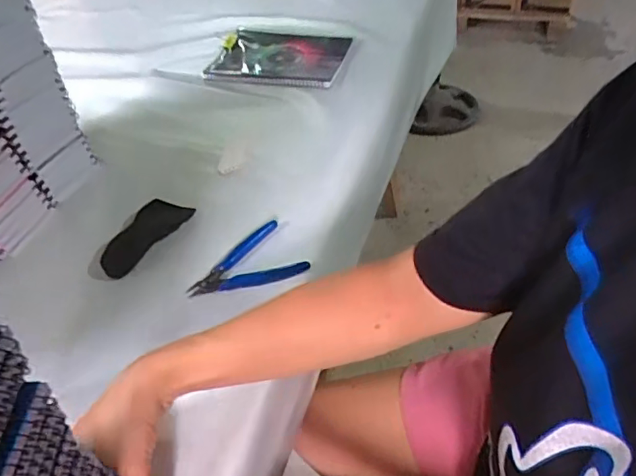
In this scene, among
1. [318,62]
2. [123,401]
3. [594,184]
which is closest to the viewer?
[594,184]

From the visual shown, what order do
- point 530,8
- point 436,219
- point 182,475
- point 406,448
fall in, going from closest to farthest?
point 182,475, point 406,448, point 436,219, point 530,8

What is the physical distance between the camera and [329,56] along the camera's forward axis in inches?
31.63

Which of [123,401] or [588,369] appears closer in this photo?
[588,369]

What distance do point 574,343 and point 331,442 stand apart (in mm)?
399

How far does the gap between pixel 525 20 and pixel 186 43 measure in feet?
6.87

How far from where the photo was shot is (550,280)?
0.27 meters

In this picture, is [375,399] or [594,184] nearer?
[594,184]

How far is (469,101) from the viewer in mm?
2152

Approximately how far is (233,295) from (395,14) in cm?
79.5

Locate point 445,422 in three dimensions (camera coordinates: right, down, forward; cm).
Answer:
(14.1, 20.4, 56.0)

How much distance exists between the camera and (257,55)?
840 mm

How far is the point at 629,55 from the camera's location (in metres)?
2.41

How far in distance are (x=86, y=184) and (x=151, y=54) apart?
0.33 meters

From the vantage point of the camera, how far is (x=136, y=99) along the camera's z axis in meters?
0.80

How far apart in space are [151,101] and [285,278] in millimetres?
426

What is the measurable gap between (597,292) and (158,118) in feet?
2.12

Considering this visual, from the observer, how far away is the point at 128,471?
34.2cm

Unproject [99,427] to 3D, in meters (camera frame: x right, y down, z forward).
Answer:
(-0.145, 0.126, 0.341)

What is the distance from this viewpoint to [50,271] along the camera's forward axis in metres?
0.61

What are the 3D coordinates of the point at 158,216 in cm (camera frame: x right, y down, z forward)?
(-18.2, -2.4, 58.9)

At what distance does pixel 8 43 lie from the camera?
51.4 centimetres

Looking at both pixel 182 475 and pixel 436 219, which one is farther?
pixel 436 219
